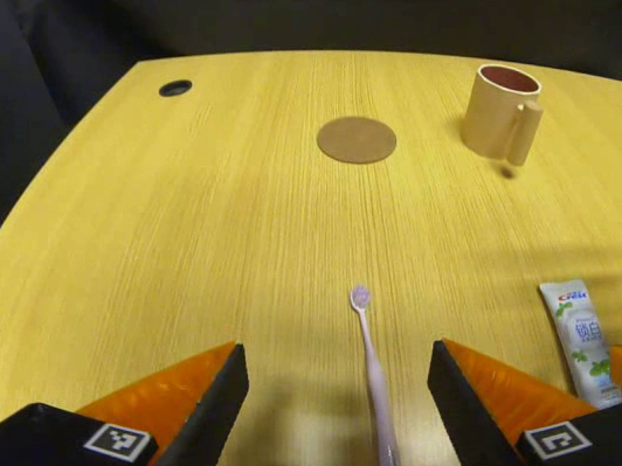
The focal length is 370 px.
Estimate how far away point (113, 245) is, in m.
0.255
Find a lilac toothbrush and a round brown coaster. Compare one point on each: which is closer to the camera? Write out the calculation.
Lilac toothbrush: at (360, 306), depth: about 22.9 cm
Round brown coaster: at (354, 139), depth: about 37.0 cm
Depths: 22.9 < 37.0
Closer to the camera: lilac toothbrush
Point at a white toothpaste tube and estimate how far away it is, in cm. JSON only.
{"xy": [567, 300], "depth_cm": 21.5}
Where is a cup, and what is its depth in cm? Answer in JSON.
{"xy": [505, 110], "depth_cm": 31.1}
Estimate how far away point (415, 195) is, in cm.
31.2
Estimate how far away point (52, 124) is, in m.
0.548
